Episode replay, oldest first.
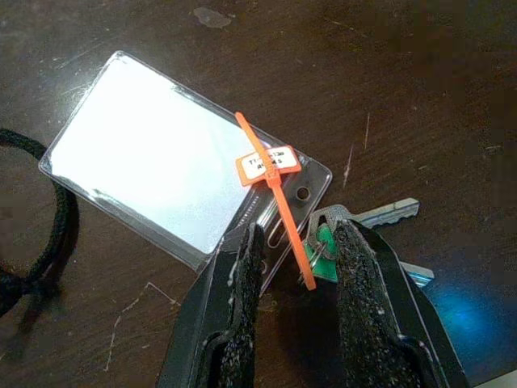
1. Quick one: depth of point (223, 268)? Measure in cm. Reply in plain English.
Roughly 8.0 cm.
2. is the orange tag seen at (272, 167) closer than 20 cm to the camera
Yes.
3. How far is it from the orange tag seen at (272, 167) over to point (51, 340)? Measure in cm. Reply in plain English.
About 11.0 cm apart.
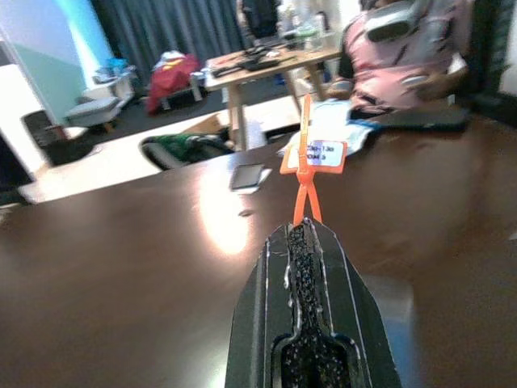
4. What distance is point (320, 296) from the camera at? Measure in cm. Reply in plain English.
7.4 cm.
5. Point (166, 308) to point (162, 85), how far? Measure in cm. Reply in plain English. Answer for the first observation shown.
It's about 8.8 cm.
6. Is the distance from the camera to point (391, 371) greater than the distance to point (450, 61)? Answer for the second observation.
No.
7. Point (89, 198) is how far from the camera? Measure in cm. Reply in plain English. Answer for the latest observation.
About 72.3 cm from the camera.
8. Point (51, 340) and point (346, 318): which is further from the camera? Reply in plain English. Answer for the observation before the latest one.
My answer is point (51, 340).
